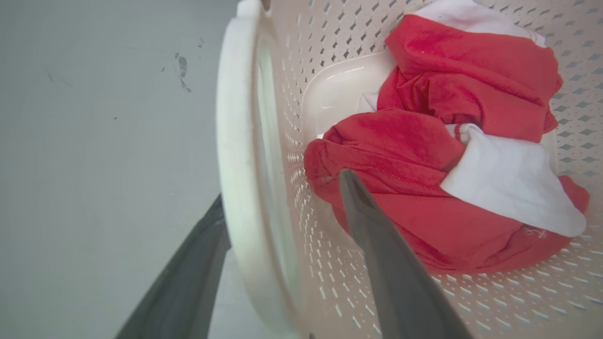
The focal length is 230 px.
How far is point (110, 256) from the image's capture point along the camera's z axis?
25.2 cm

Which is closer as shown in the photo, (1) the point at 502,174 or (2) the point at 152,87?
(1) the point at 502,174

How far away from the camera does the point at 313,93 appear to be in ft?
0.72

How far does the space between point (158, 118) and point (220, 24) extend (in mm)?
122

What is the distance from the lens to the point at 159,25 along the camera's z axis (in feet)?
0.81

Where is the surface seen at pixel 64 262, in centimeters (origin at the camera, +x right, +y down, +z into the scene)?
(-27.9, 12.0, 25.6)

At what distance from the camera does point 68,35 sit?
0.839 feet

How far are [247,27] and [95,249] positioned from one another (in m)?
0.32

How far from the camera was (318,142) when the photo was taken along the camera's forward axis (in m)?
0.20

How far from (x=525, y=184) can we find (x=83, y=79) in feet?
1.46

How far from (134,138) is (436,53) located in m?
0.31

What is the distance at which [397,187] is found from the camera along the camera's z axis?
172mm

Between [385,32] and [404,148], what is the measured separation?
10.4cm

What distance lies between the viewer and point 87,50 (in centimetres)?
25.4

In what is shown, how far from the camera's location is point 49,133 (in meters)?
0.26

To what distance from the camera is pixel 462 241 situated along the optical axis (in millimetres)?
164

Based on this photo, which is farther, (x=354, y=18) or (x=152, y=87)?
(x=152, y=87)

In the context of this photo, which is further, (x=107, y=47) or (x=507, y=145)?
(x=107, y=47)

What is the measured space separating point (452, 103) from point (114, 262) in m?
0.37

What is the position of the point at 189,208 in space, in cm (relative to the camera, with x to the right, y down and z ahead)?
(-12.0, 5.2, 24.8)

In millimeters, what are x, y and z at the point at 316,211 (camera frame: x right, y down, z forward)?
(14, 45, 207)
